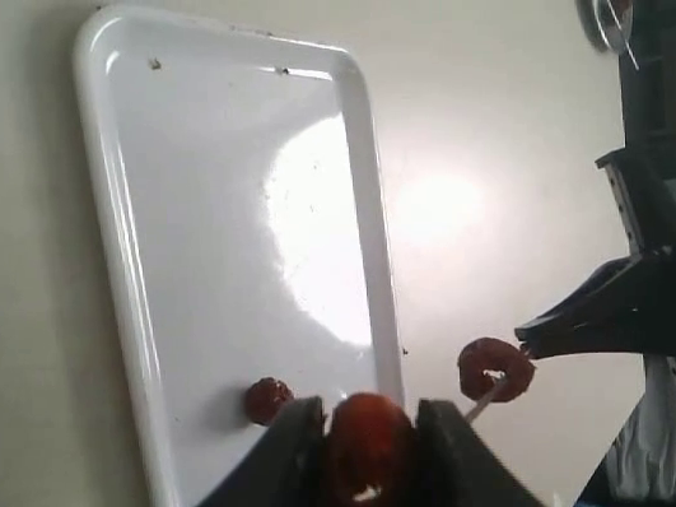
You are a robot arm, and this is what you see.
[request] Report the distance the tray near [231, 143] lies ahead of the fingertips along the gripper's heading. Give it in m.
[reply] 0.220 m
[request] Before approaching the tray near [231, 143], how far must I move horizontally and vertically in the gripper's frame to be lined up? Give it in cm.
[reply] 7.1 cm left, 2.4 cm up
